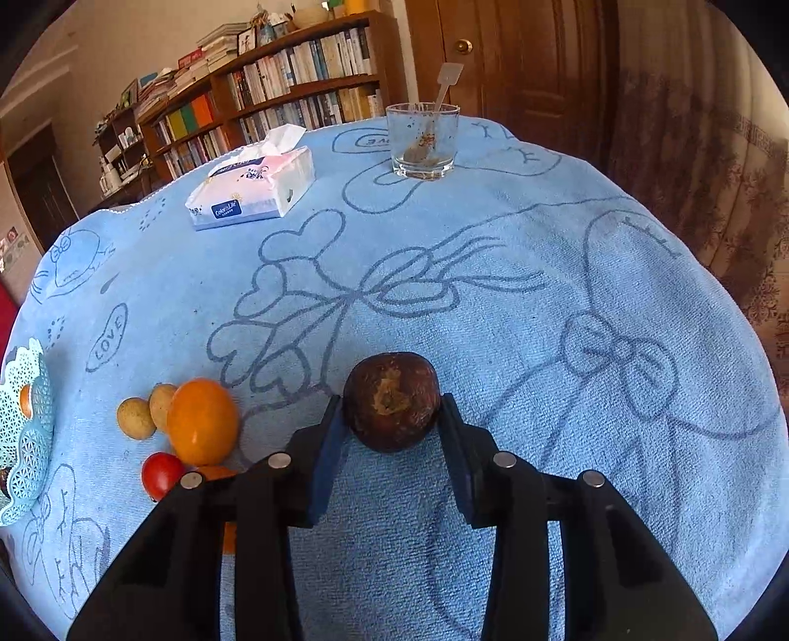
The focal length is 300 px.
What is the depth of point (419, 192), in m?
0.255
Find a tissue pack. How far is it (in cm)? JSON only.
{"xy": [261, 181], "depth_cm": 23.6}
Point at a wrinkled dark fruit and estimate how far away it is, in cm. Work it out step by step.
Location: (390, 395)
Opposite edges: (391, 352), (391, 451)
Size in pixels = 451 - 352 = 99 px
Actual size ≈ 3.9 cm
Distance = focal length · actual size / size in pixels = 300 · 3.9 / 99 = 11.8 cm
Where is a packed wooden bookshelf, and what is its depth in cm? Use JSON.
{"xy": [333, 72], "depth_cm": 85.8}
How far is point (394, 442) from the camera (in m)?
0.108
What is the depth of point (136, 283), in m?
0.239
